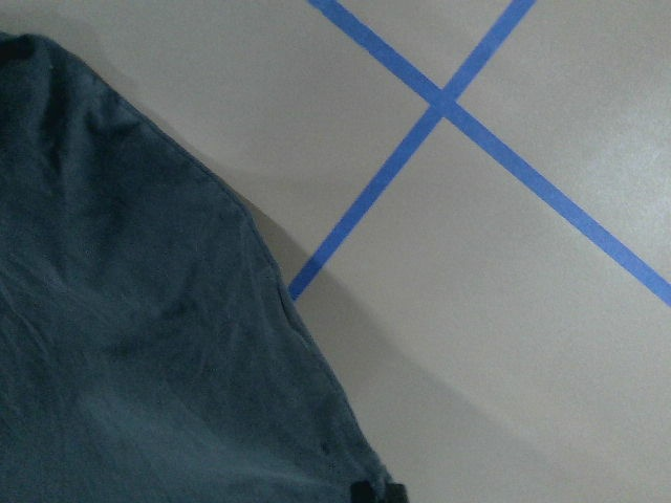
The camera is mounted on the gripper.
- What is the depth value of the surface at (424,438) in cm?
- approximately 34.7 cm
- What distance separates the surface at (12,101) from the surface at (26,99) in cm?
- approximately 0.7 cm
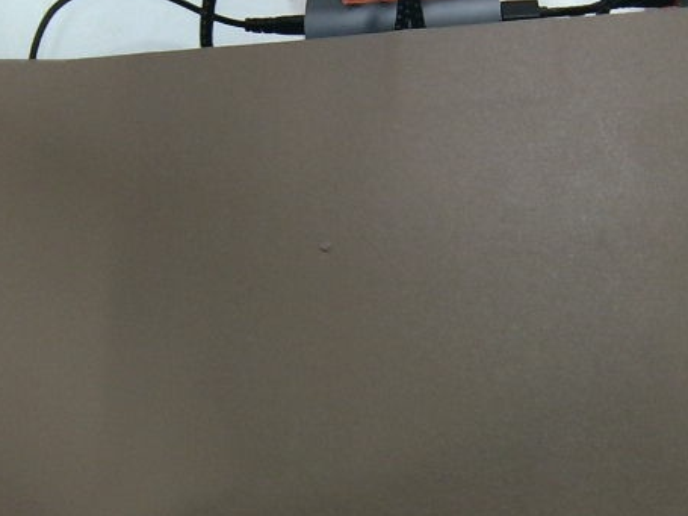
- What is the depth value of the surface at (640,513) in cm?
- approximately 19.2 cm
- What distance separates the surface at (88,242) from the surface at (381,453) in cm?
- approximately 12.1 cm
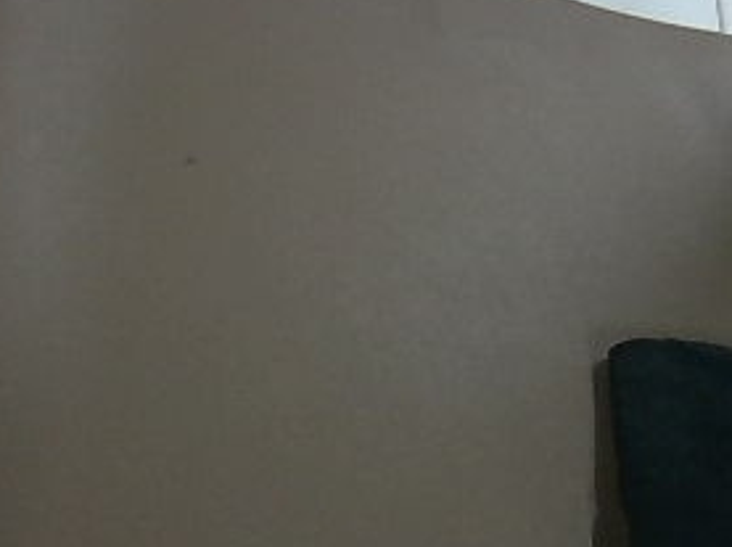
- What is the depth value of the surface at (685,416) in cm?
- approximately 39.2 cm
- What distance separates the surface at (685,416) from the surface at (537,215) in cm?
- approximately 8.5 cm
